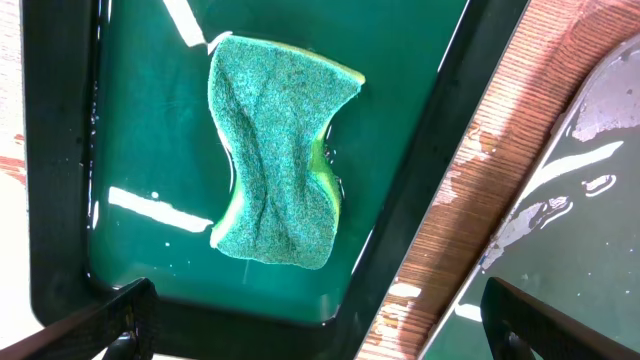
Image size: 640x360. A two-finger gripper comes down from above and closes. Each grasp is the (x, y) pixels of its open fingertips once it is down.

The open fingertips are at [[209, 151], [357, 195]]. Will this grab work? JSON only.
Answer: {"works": true}

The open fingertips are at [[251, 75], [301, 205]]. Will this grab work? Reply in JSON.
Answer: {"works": false, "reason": "too_narrow"}

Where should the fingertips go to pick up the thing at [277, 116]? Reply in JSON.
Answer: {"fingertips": [[210, 147], [353, 171]]}

